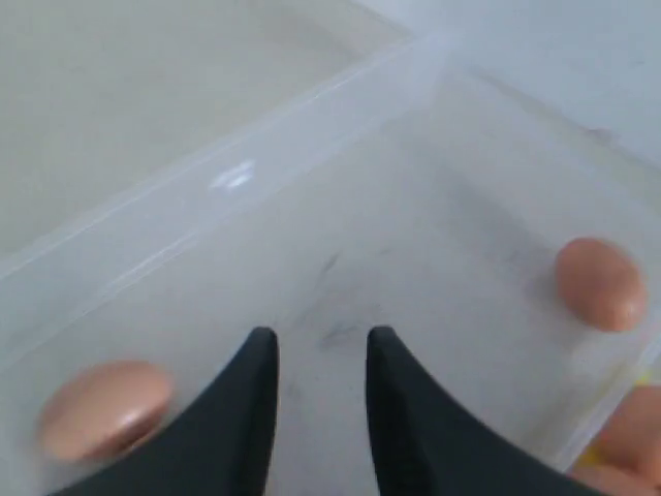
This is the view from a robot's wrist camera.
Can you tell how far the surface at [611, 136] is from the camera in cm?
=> 40.4
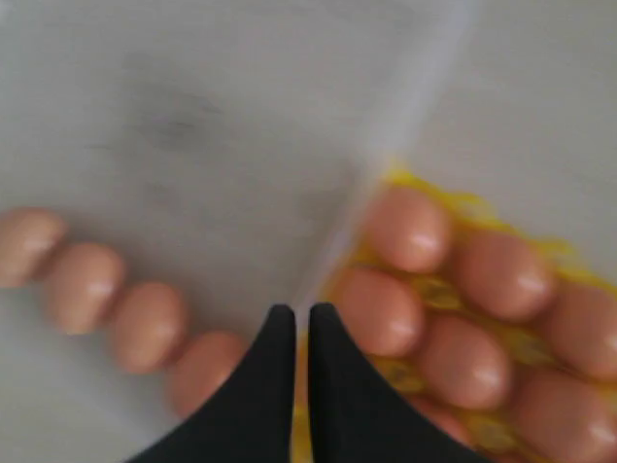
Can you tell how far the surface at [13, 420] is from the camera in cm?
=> 31.8
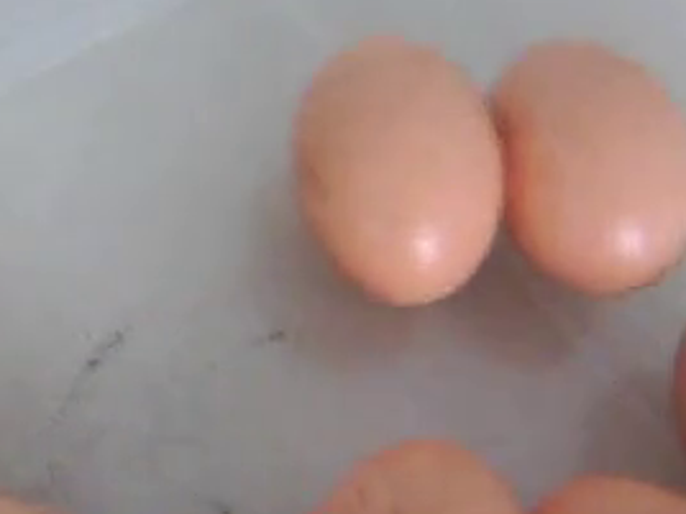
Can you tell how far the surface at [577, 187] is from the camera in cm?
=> 26.9
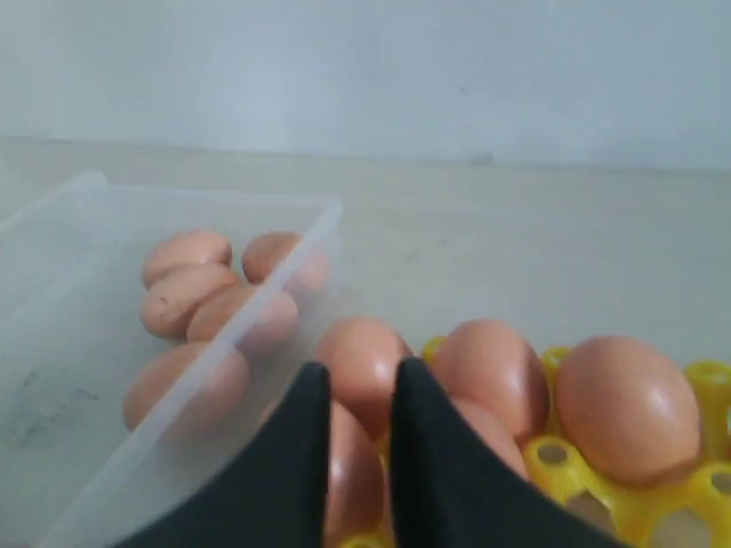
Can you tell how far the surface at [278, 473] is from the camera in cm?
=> 7.5
